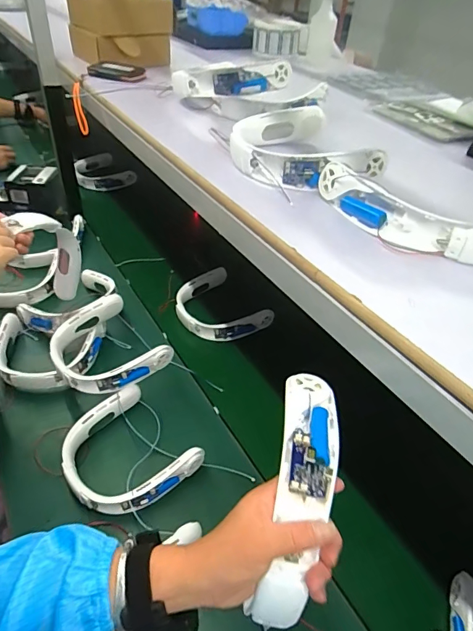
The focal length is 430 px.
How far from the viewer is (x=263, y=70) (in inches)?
31.09

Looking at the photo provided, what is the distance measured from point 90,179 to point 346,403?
121.4cm

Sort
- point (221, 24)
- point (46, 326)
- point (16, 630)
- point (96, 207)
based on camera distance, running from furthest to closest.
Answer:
point (96, 207) > point (221, 24) > point (46, 326) > point (16, 630)

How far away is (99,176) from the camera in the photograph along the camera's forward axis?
1.617m

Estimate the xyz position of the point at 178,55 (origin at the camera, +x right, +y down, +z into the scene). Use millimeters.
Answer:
(-181, -808, 1321)

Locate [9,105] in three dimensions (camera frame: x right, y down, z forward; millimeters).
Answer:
(-931, -860, 1746)

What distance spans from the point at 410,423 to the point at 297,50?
1081 millimetres

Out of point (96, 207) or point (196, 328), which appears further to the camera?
point (96, 207)

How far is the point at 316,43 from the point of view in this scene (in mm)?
1202

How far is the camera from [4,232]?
0.586 metres

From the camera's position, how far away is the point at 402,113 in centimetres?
88.1

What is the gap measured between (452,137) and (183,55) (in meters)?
0.912

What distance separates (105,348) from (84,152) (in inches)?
41.57

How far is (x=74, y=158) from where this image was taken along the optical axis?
168.2 centimetres

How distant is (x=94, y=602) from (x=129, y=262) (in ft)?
3.470

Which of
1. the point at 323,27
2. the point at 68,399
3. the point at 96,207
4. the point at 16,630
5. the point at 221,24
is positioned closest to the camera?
the point at 16,630

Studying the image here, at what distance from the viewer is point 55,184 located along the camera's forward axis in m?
1.309

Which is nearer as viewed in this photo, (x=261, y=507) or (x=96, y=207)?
(x=261, y=507)

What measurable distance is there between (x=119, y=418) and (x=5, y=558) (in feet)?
1.642

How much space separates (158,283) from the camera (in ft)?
4.212

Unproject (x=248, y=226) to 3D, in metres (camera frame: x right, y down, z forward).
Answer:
(0.015, -0.114, 0.541)

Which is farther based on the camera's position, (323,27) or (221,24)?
(221,24)

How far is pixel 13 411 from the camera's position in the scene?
853mm
